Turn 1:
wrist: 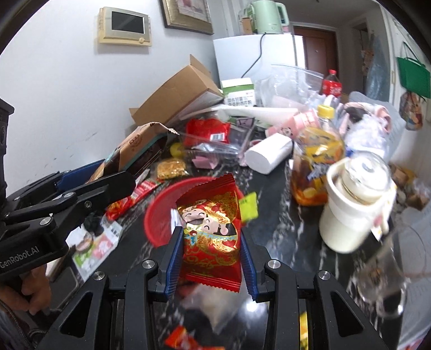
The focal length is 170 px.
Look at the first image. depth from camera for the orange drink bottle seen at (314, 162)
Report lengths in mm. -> 256
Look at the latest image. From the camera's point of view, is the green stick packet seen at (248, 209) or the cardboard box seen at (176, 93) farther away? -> cardboard box
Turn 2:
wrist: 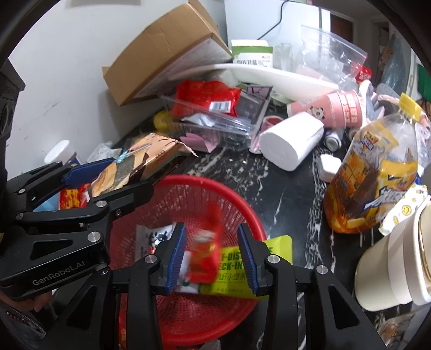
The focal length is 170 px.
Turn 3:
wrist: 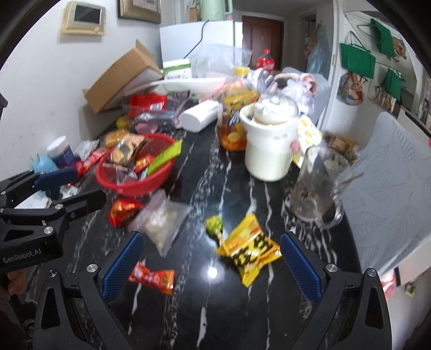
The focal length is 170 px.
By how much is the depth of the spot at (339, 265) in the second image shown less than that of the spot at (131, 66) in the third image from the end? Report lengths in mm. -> 304
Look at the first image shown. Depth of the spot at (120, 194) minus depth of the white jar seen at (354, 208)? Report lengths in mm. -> -44
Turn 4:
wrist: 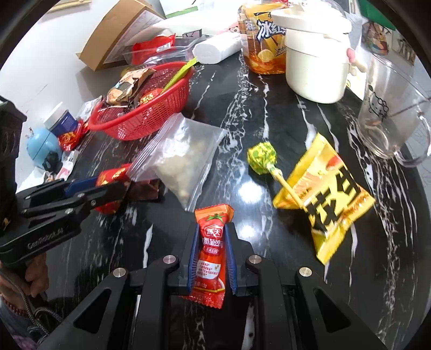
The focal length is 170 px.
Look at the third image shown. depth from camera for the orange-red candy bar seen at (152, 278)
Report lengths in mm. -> 185
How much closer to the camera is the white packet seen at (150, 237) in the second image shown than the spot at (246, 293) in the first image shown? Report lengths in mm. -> 32
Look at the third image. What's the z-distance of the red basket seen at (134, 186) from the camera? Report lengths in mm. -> 246
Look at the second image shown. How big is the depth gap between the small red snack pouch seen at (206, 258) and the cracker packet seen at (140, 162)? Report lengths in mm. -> 21
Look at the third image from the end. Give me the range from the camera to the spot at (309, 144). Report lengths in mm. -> 245
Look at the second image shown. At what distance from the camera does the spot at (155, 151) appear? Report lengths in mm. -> 125
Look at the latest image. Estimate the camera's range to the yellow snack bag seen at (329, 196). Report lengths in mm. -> 94
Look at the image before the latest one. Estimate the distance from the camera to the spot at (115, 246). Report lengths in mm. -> 228
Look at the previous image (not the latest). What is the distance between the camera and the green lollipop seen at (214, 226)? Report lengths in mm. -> 234
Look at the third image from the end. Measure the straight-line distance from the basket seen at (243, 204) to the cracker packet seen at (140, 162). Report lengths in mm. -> 104
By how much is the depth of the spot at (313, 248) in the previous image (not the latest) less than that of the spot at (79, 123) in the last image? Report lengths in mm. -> 51
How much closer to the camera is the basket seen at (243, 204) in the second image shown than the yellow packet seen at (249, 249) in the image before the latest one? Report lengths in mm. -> 35
